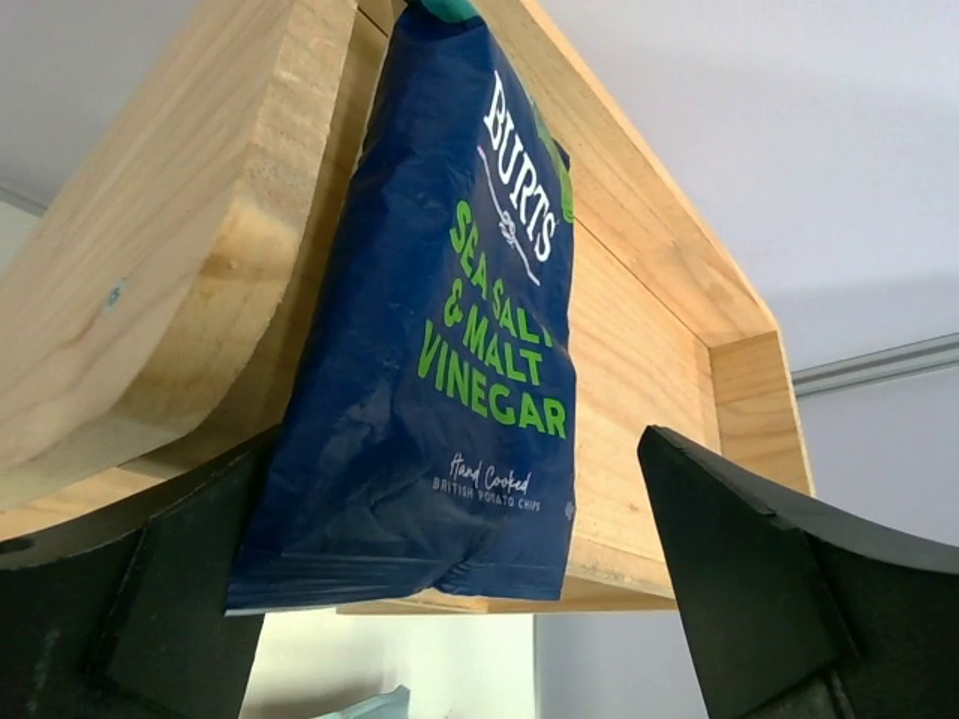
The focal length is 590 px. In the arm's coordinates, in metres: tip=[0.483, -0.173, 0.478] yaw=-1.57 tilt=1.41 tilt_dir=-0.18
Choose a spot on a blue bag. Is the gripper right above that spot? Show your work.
Blue bag: at (421, 471)
Going straight down, the gripper lands at: (465, 442)
Offset right in the image ~ -0.017 m
Offset up in the image ~ -0.012 m
Image right, in the arm's axes = (cos(yaw), sin(yaw)) = (cos(-1.57), sin(-1.57)) = (0.001, -1.000)
Image up, in the arm's axes = (-sin(yaw), cos(yaw)) = (1.000, 0.001)
Move = offset right * image right + offset up * image up = -0.017 * (0.001, -1.000) + (-0.012) * (1.000, 0.001) = (-0.012, 0.017) m
New position = tip + move = (0.483, -0.173) + (-0.012, 0.017) = (0.471, -0.156) m
Distance to move = sqrt((-0.012)**2 + 0.017**2) = 0.021 m
Lined up (within 0.02 m)? 0.021 >= 0.02, so no
